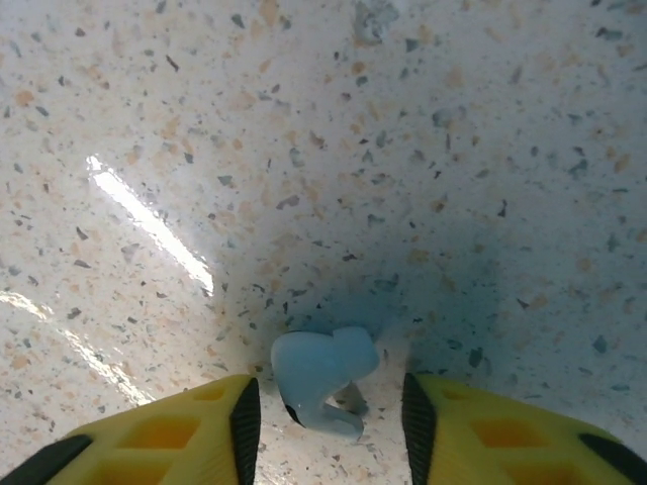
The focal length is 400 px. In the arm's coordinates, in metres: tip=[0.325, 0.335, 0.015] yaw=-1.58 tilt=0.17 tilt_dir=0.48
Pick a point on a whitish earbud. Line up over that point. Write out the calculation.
Whitish earbud: at (313, 364)
Where the gripper would land: (330, 393)
Error right in the picture ≈ -0.003 m
Error up in the picture ≈ 0.012 m
Picture right, in the arm's axes = (cos(yaw), sin(yaw)) = (cos(-1.58), sin(-1.58)) = (-0.009, -1.000)
Picture up, in the arm's axes = (-sin(yaw), cos(yaw)) = (1.000, -0.009)
Move = error right × picture right + error up × picture up = -0.003 × (-0.009, -1.000) + 0.012 × (1.000, -0.009) = (0.012, 0.003) m
Goal = tip + move = (0.325, 0.335) + (0.012, 0.003) = (0.337, 0.338) m
Distance to move = √(0.012² + 0.003²) = 0.012 m
Lined up before moving (within 0.02 m)? 0.012 < 0.02, so yes
